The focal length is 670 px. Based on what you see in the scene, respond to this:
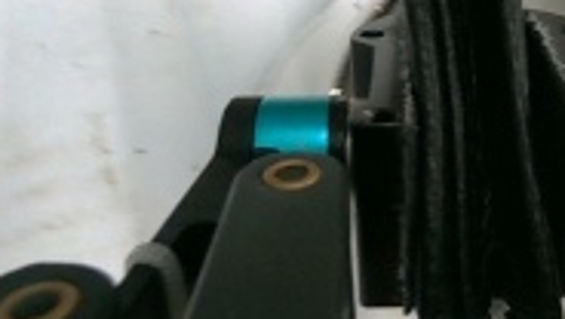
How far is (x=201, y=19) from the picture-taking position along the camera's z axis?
10.22 inches

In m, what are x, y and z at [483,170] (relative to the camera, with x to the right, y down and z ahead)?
(0.028, 0.002, 0.090)

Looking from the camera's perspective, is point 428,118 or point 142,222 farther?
point 142,222

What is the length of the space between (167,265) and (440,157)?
3.7cm

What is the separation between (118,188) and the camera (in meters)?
0.232

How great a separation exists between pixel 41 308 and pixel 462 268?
0.178 feet

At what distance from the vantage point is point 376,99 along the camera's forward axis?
9.7 cm

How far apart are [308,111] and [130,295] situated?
36 mm

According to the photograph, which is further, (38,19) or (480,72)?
(38,19)

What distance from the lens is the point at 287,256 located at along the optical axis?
0.066m

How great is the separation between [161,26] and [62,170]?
0.206ft

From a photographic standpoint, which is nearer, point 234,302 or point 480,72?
point 234,302

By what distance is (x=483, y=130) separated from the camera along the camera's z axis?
0.289 feet

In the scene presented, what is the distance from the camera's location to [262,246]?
6.7 cm

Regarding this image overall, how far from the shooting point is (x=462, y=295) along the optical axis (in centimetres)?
9.6

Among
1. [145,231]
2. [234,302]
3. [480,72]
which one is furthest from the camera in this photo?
[145,231]

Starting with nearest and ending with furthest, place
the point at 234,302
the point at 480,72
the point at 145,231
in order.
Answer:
the point at 234,302
the point at 480,72
the point at 145,231

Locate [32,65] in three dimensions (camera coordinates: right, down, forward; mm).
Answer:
(-79, -31, 235)

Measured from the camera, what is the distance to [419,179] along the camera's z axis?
3.57 inches

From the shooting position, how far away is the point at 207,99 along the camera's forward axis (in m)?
0.251

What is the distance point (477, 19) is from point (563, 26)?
0.119ft

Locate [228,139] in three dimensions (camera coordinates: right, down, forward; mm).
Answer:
(-7, -3, 94)

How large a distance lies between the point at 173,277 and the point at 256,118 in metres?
0.027
